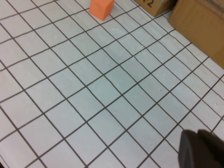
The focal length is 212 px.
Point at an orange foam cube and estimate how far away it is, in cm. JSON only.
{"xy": [101, 7], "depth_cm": 41.2}
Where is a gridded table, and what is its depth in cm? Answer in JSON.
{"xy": [105, 88], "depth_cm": 35.1}
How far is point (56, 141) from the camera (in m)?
0.288
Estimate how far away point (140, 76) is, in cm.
38.2
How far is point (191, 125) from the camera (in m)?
0.355
